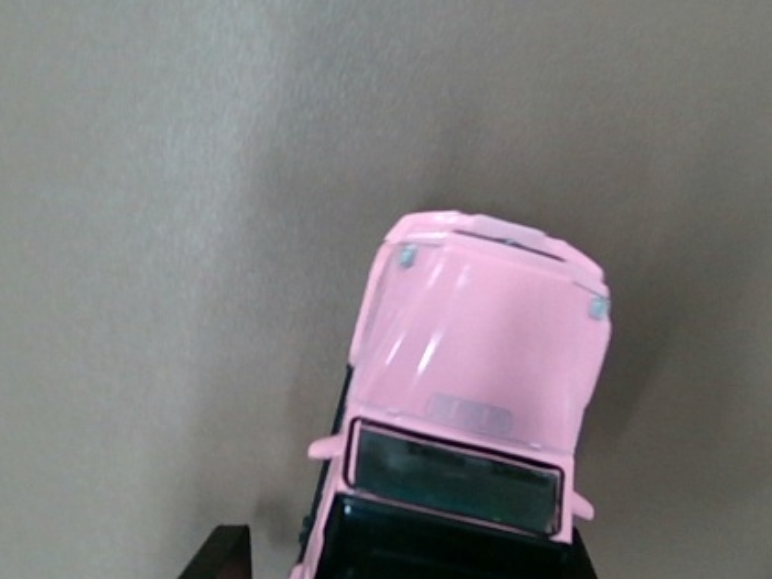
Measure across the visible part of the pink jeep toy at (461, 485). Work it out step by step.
Real span ≈ 6.2 cm
Edge pixels: (308, 453), (592, 513)
Span in the image = √((592 - 308)² + (513 - 453)²) = 290 px
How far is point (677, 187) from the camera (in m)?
0.160
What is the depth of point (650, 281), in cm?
16.4
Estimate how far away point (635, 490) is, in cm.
17.1
